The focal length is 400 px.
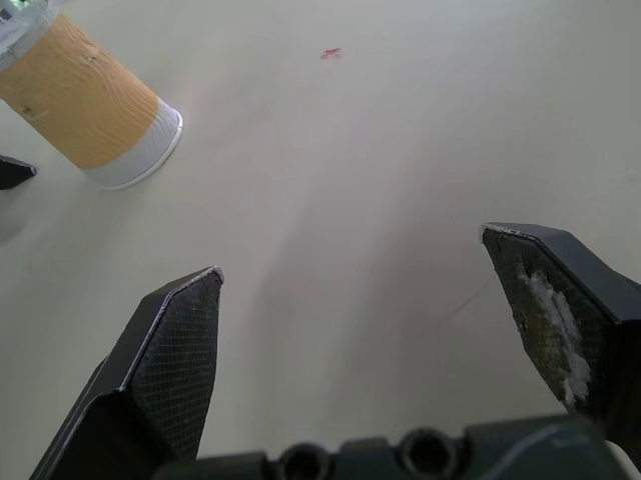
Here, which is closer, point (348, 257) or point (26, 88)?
point (348, 257)

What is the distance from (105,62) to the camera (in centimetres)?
20.0

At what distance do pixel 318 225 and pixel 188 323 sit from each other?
0.285 ft

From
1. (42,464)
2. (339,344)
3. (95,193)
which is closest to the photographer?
(42,464)

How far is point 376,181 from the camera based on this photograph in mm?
162

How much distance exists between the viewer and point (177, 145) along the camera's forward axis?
0.226 meters

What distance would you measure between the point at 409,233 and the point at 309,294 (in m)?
0.042

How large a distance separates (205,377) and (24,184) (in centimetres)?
24.9

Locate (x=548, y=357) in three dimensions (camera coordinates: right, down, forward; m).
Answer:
(0.044, 0.022, 0.074)

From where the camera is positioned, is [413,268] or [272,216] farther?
[272,216]

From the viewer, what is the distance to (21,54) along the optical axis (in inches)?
7.23

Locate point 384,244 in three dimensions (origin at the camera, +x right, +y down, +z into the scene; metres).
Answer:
(0.025, 0.002, 0.144)

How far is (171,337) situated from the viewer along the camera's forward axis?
0.071 metres

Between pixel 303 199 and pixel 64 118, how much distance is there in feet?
0.466

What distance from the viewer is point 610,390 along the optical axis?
0.198 feet

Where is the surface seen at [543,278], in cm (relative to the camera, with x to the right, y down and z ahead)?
(4.2, 0.7, 7.3)

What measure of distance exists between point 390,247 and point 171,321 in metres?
0.089

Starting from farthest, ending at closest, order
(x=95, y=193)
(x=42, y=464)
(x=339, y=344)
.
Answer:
(x=95, y=193)
(x=339, y=344)
(x=42, y=464)

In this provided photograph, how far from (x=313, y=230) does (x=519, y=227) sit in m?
0.086

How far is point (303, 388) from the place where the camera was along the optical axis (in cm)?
12.4

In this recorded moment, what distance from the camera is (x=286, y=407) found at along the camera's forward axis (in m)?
0.122

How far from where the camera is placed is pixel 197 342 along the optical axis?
0.081m

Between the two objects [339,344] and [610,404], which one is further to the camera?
[339,344]
